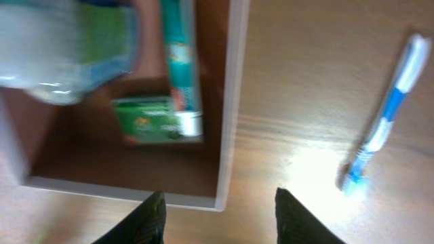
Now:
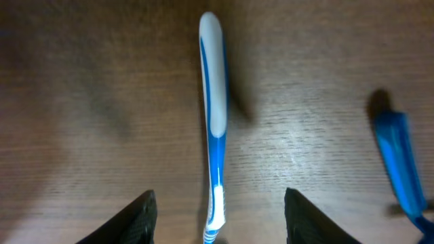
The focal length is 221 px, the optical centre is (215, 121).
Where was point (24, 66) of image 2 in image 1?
[325, 47]
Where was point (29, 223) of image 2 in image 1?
[264, 133]
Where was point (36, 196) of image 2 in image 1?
[280, 116]
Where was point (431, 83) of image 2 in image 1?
out of view
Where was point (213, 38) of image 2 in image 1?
[423, 45]
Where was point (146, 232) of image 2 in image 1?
on the gripper
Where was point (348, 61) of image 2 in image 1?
out of view
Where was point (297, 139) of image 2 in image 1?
out of view
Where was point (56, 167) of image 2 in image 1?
[303, 100]
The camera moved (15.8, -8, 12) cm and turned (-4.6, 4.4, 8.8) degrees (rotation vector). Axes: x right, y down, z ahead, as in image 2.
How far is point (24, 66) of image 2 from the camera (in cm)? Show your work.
In image 1: (325, 47)
Lens distortion: small
With the camera's turn undone = (325, 47) rotated by (4.6, -4.4, -8.8) degrees = (294, 15)
Disparity in x = 294 − 24 = 270 px
Pixels from centre = 294 − 215 = 79 px
Depth = (focal length × move right − pixels from centre × move ahead) / disparity = (221 × 15.8 − 79 × 12) / 270 = (3491.8 − 948) / 270 = 2543.8 / 270 = 9.4 cm
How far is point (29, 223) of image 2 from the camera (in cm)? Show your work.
In image 1: (264, 133)
Lens distortion: small
With the camera's turn undone = (264, 133) rotated by (4.6, -4.4, -8.8) degrees = (246, 109)
Disparity in x = 246 − 29 = 217 px
Pixels from centre = 246 − 215 = 31 px
Depth = (focal length × move right − pixels from centre × move ahead) / disparity = (221 × 15.8 − 31 × 12) / 217 = (3491.8 − 372) / 217 = 3119.8 / 217 = 14.4 cm
